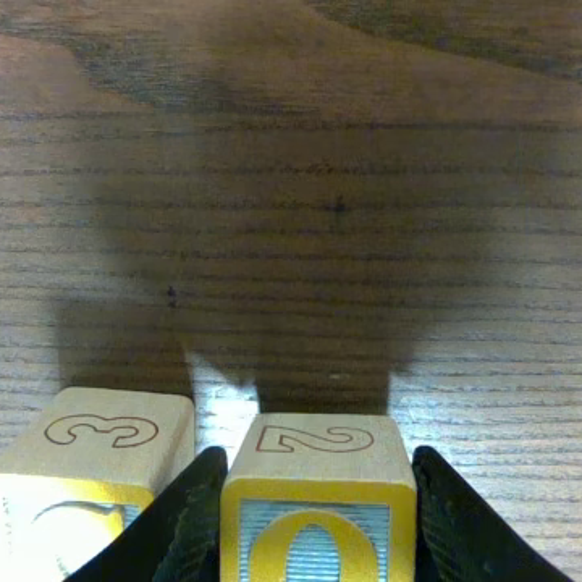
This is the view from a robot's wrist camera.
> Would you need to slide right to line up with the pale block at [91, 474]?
No
